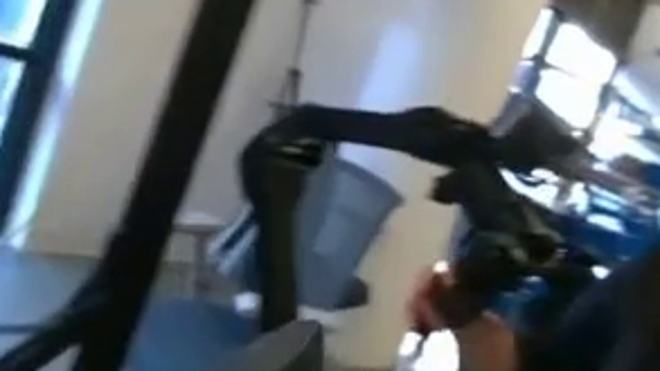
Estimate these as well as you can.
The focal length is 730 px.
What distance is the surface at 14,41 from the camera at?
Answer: 311.5 cm
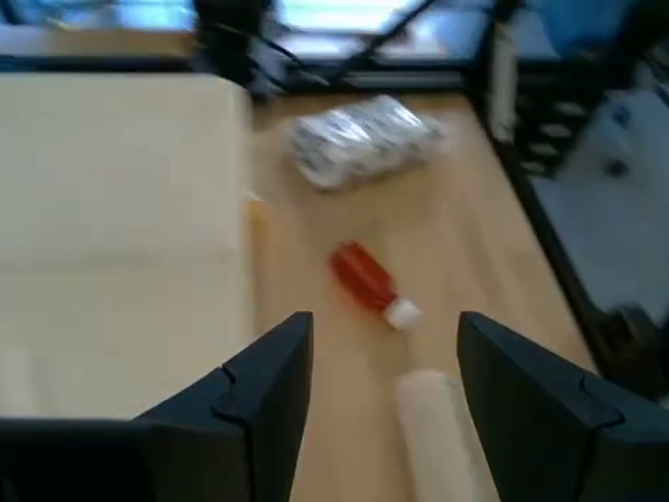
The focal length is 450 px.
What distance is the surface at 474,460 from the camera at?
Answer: 38.7 cm
